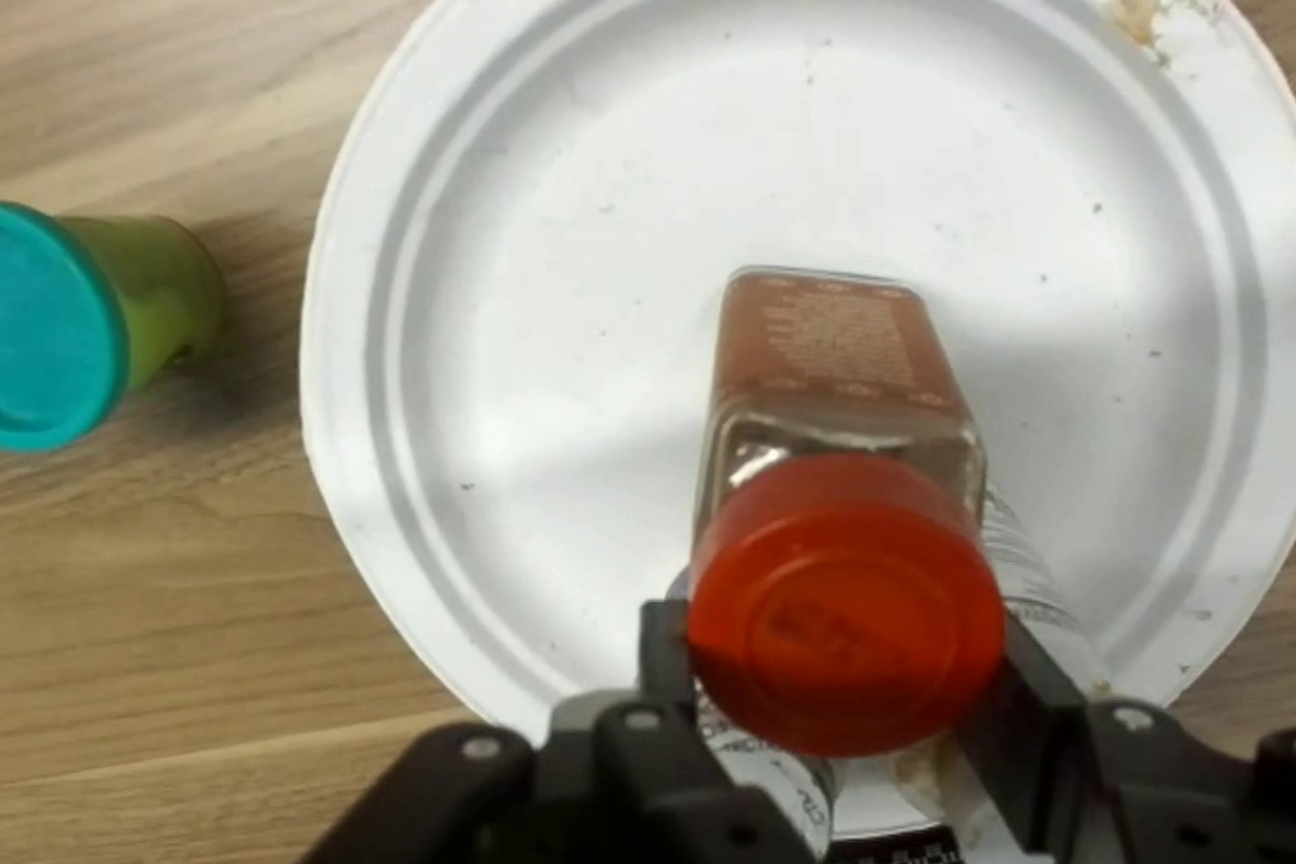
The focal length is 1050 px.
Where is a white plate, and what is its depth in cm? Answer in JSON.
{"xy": [573, 289], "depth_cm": 24.4}
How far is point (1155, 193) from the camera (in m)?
0.209
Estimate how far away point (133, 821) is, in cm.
33.2
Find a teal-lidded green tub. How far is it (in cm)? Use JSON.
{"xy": [17, 324], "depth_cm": 21.9}
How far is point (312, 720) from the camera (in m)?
0.304
